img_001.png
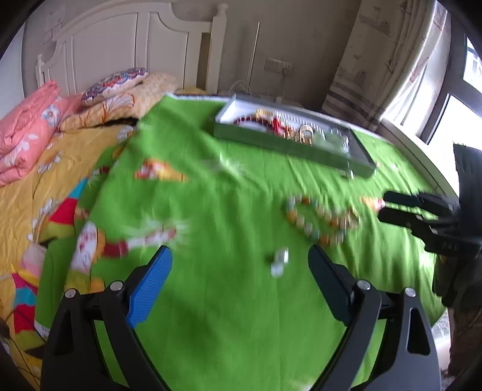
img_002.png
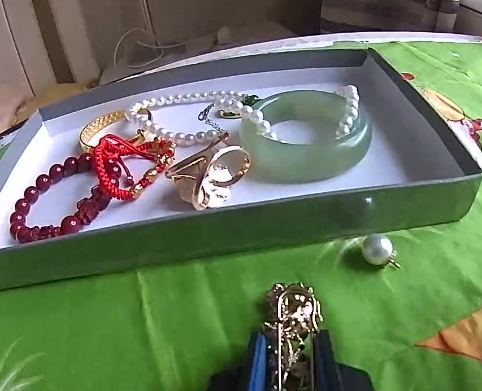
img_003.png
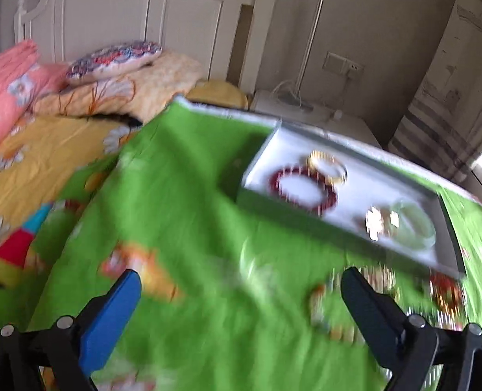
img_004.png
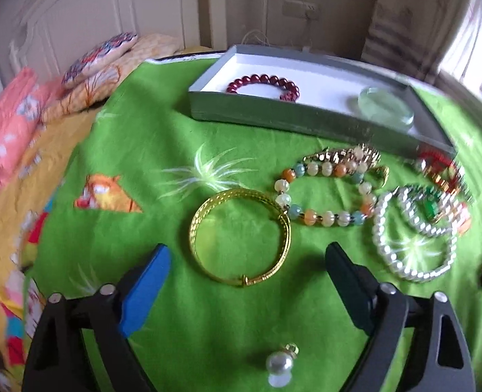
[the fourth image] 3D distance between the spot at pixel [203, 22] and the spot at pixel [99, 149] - 916 millimeters
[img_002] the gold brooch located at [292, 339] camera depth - 119 millimeters
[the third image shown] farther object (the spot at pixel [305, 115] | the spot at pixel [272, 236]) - The spot at pixel [305, 115]
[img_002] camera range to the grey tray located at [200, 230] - 144 millimeters
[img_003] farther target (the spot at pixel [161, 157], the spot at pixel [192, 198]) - The spot at pixel [161, 157]
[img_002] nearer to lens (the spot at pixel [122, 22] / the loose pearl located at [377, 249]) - The loose pearl located at [377, 249]
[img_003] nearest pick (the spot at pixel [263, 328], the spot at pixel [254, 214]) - The spot at pixel [263, 328]
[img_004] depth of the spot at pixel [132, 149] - 174 millimeters
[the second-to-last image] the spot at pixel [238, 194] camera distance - 225 millimeters
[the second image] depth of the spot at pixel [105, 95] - 274 millimeters
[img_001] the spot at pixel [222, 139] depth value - 281 millimeters
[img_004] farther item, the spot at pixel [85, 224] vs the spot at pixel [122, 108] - The spot at pixel [122, 108]
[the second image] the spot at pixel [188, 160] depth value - 180 millimeters
